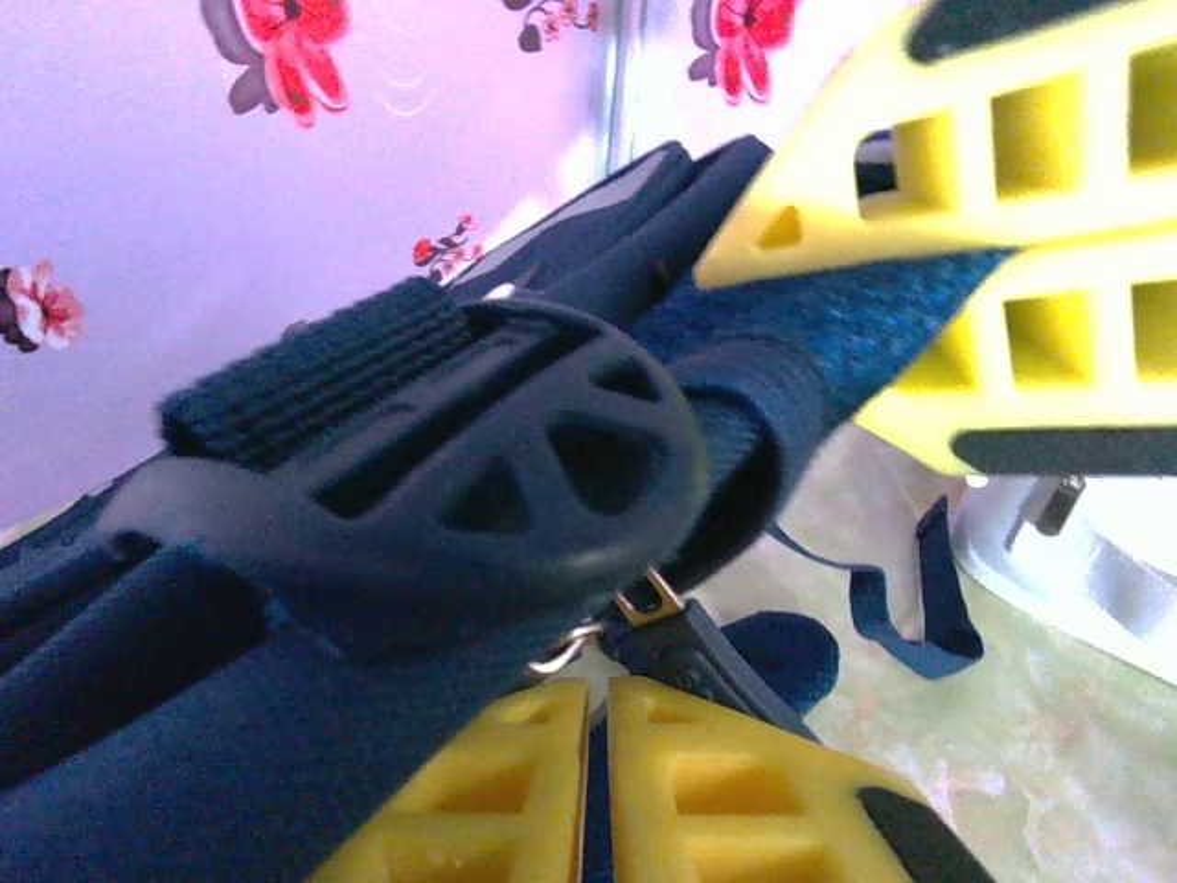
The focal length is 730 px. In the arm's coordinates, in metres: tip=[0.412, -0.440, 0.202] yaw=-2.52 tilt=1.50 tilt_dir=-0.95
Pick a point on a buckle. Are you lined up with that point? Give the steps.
Buckle: pixel (462, 470)
Where the gripper would land if lowered vertically: (596, 666)
Error right in the image: about -0.013 m
Error up in the image: about -0.020 m (measured parallel to the ground, though from here the point appears above the landing spot)
Image right, in the arm's axes = (cos(yaw), sin(yaw)) = (cos(-2.52), sin(-2.52)) = (-0.813, -0.582)
Image up, in the arm's axes = (-sin(yaw), cos(yaw)) = (0.582, -0.813)
Move = error right * image right + error up * image up = -0.013 * (-0.813, -0.582) + (-0.020) * (0.582, -0.813) = (-0.001, 0.024) m
Target = tip + move = (0.412, -0.440) + (-0.001, 0.024) = (0.411, -0.416) m
Length of the move = sqrt((-0.001)^2 + 0.024^2) = 0.024 m
Lined up (within 0.02 m)? 0.024 >= 0.02, so no
